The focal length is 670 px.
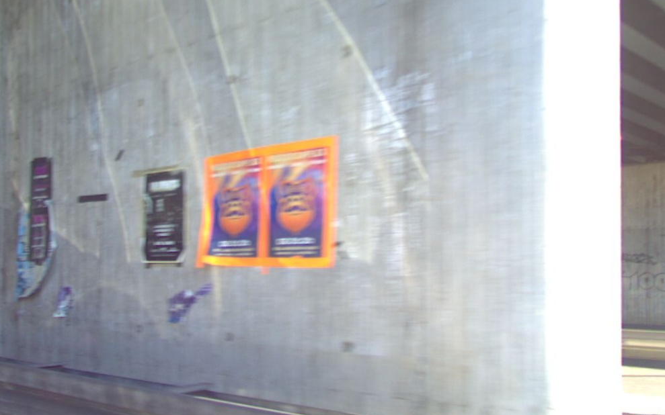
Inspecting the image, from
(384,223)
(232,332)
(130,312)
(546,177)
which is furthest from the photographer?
(130,312)

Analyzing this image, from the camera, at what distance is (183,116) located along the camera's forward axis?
13.8ft

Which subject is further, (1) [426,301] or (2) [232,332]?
(2) [232,332]

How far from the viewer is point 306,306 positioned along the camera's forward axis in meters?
3.56

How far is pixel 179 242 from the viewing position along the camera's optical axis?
4146 mm

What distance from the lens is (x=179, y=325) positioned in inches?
161

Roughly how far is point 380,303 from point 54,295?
9.26 feet

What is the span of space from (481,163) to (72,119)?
10.5 feet

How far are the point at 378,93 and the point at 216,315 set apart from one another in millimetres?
1576

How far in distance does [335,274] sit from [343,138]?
0.68 m

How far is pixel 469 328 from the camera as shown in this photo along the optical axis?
10.0 ft

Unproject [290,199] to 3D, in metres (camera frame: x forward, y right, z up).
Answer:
(3.69, -0.23, 0.04)

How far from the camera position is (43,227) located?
16.7 feet

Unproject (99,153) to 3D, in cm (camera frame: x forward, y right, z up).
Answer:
(466, -165, 38)

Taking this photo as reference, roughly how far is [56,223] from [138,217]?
984mm

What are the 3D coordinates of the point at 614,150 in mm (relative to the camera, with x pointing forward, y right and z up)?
(3191, 1253, 243)

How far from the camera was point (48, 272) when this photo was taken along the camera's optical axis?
192 inches

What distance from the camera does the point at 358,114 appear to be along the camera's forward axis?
347cm

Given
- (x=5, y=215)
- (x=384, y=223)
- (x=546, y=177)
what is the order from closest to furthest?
(x=546, y=177), (x=384, y=223), (x=5, y=215)

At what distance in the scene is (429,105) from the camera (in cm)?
325

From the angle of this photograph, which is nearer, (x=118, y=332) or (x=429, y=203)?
(x=429, y=203)

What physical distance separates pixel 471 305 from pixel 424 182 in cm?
59

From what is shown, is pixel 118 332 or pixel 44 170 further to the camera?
pixel 44 170
